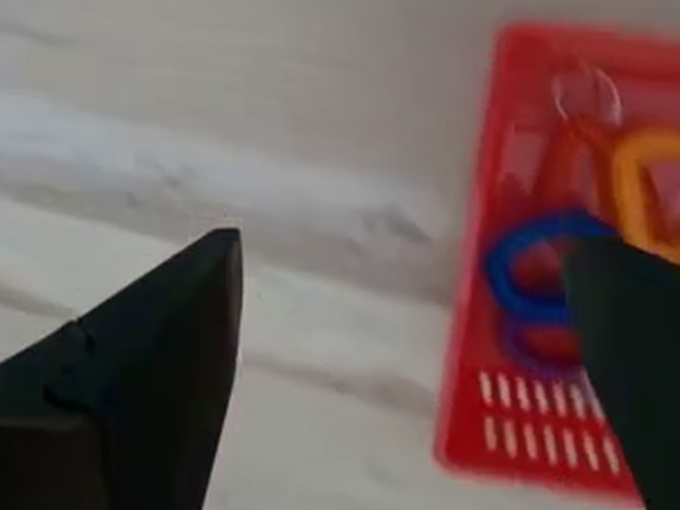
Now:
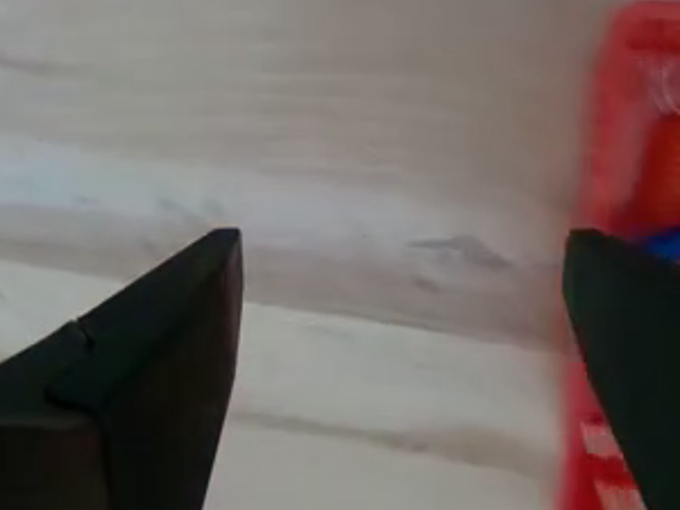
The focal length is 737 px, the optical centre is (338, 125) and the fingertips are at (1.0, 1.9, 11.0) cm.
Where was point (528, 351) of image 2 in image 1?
[435, 310]
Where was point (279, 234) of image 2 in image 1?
[238, 196]
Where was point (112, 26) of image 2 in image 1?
[118, 12]
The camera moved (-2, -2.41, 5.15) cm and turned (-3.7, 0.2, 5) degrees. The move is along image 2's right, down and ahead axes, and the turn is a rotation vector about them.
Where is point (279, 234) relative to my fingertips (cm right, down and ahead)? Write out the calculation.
Same point in image 1: (238, 196)
Lens distortion: small
Corrected for the turn = (238, 196) rotated by (3.7, -0.2, -5) degrees = (240, 157)
Parallax in y = 157 - 234 = -77 px
Pixels from centre = 157 - 125 = 32 px
Depth = (focal length * move down - pixels from centre * move ahead) / parallax = (737 * (-2.41) - 32 * 5.15) / (-77) = (-1776.17 - 164.8) / (-77) = -1940.97 / (-77) = 25.2 cm
Right of the camera = (x - centre x) * depth / focal length = (279 - 338) * 25.2 / 737 = -2.0 cm
Down from the camera = (y - centre y) * depth / focal length = (234 - 125) * 25.2 / 737 = 3.7 cm
Offset = (right, down, depth) - fingertips = (-2.0, 3.7, 25.2) - (1.0, 1.9, 11.0) = (-3.0, 1.8, 14.2) cm
If I closed now, would that point be between the fingertips? no
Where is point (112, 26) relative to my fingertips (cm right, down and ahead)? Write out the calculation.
Same point in image 1: (118, 12)
Lens distortion: small
Corrected for the turn = (118, 12) rotated by (3.7, -0.2, -5) degrees = (101, -17)
Parallax in y = -17 - 26 = -43 px
Pixels from centre = -17 - 125 = -142 px
Depth = (focal length * move down - pixels from centre * move ahead) / parallax = (737 * (-2.41) - (-142) * 5.15) / (-43) = (-1776.17 - (-731.3)) / (-43) = -1044.87 / (-43) = 24.3 cm
Right of the camera = (x - centre x) * depth / focal length = (112 - 338) * 24.3 / 737 = -7.5 cm
Down from the camera = (y - centre y) * depth / focal length = (26 - 125) * 24.3 / 737 = -3.3 cm
Offset = (right, down, depth) - fingertips = (-7.5, -3.3, 24.3) - (1.0, 1.9, 11.0) = (-8.5, -5.2, 13.3) cm
If I closed now, would that point be between the fingertips? no
